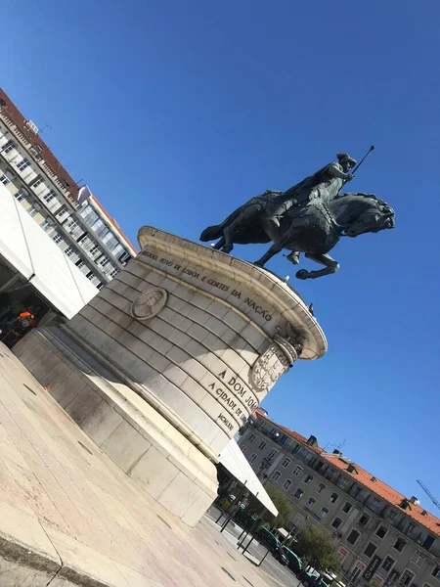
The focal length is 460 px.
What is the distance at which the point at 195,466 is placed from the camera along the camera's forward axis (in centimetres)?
1013

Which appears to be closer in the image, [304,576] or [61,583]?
[61,583]

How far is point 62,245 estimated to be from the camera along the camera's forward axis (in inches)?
2206

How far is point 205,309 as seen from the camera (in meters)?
12.2

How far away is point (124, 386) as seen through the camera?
35.6 feet

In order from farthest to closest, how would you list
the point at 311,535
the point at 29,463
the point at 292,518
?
the point at 292,518 > the point at 311,535 > the point at 29,463

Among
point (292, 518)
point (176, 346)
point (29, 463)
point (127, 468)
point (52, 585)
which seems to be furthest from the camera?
point (292, 518)

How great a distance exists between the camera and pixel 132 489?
8.52 m

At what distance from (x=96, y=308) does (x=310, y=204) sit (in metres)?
7.22

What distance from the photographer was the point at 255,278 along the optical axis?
11930mm

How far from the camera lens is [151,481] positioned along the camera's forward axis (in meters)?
9.52

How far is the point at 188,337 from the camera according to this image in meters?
11.8

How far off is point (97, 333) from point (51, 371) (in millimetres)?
2130

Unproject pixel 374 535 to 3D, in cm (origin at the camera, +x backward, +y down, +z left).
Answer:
(-5053, 2647, -1695)

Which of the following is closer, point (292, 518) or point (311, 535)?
point (311, 535)

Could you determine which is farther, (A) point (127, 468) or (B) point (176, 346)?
(B) point (176, 346)

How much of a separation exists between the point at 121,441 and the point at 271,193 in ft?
32.0

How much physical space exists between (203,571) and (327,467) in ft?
183

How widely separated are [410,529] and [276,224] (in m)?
48.9

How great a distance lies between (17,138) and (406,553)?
201 feet

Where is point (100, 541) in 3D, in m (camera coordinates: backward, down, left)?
(-4.41, 2.37, 1.14)

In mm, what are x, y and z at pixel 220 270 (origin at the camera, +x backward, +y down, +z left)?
(-12727, -633, -13)

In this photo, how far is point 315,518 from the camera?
54.0 m
